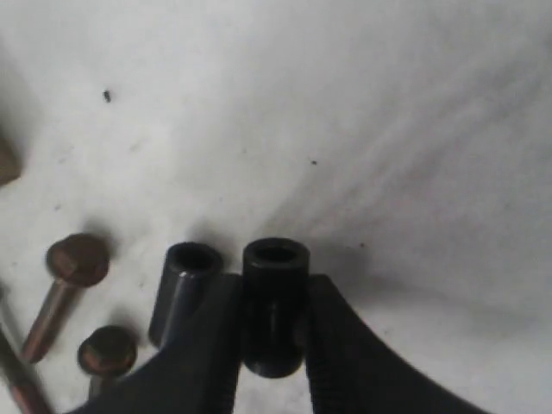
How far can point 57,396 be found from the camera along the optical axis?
0.189 metres

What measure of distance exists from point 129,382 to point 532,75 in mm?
103

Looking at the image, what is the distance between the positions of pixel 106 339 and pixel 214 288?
0.074 m

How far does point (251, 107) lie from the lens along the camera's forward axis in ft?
0.395

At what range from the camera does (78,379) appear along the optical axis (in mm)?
181

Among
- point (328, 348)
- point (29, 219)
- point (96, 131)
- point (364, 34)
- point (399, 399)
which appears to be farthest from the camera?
point (29, 219)

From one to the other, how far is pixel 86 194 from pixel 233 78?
0.229 ft

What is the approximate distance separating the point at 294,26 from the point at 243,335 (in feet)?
0.266

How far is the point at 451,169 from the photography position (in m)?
0.109

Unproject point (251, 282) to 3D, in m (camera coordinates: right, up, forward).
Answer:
(-0.007, -0.023, 0.107)

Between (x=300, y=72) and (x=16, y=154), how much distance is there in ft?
0.356

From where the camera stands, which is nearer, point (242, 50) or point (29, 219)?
point (242, 50)

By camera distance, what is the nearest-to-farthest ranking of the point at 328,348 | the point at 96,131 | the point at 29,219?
the point at 328,348 → the point at 96,131 → the point at 29,219

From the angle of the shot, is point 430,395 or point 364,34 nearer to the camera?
point 430,395

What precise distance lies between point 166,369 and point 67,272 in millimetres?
85

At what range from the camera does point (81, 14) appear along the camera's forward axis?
0.127 meters

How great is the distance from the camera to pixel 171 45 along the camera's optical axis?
0.400 ft

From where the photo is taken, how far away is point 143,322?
0.523 feet

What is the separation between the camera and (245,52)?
0.116 metres

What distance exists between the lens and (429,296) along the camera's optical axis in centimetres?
12.2

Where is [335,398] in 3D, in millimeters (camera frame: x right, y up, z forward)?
(10, -37, 76)

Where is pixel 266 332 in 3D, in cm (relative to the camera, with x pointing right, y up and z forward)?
(-0.3, -3.6, 10.7)

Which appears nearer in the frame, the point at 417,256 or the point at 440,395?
the point at 440,395
